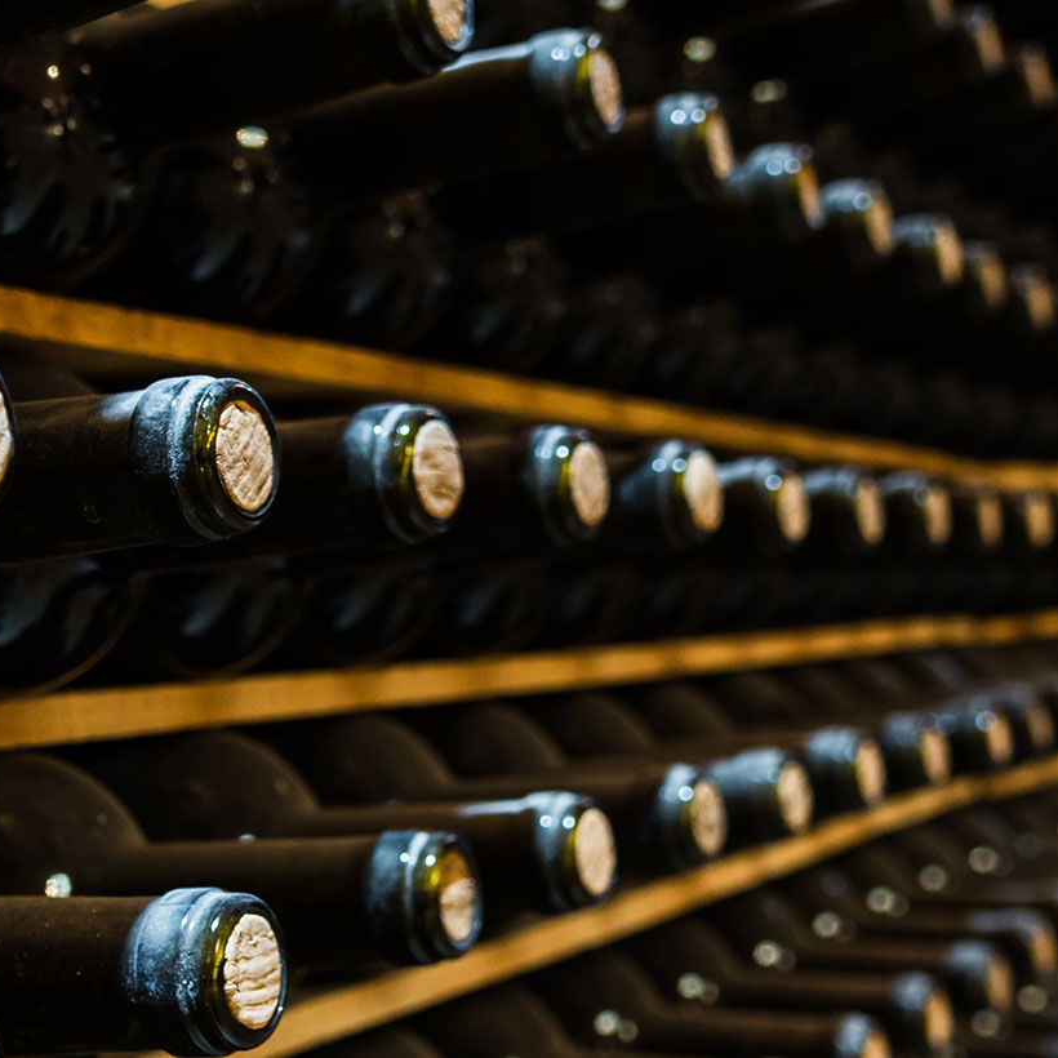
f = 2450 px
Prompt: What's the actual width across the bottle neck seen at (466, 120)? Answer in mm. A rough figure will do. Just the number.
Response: 26

